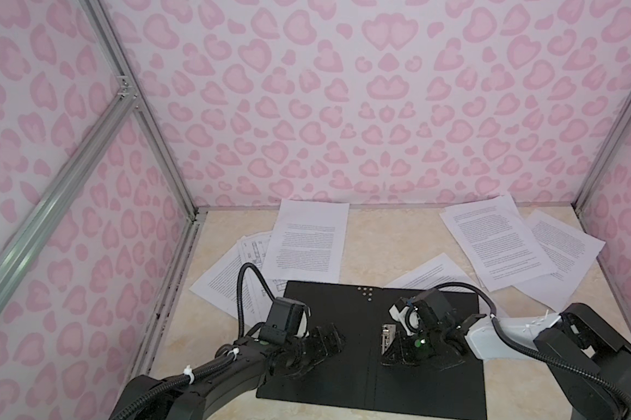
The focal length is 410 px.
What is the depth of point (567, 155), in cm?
113.2
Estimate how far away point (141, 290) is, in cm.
102.4
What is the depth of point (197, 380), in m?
0.507
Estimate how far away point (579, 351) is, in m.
0.507
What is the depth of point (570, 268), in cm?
108.8
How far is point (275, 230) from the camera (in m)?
1.181
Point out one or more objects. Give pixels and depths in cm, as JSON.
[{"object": "text sheet right corner", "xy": [574, 252], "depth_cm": 111.8}, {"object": "aluminium frame strut", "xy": [116, 107], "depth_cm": 89.1}, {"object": "large text sheet", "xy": [496, 239], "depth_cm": 115.3}]
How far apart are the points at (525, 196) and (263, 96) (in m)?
0.807
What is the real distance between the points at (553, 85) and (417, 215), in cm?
48.2
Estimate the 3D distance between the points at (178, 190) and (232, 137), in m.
0.248
